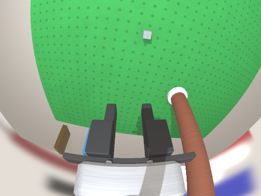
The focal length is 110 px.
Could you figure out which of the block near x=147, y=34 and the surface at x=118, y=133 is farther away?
The surface at x=118, y=133 is the farther one.

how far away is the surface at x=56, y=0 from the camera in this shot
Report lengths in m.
About 0.222 meters from the camera.

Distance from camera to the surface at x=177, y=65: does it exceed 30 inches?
nope

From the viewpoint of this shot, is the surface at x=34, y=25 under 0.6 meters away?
yep

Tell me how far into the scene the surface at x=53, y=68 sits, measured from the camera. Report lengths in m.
Looks like 0.395 meters.

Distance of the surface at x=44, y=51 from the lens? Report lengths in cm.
It's roughly 34.3 centimeters from the lens.

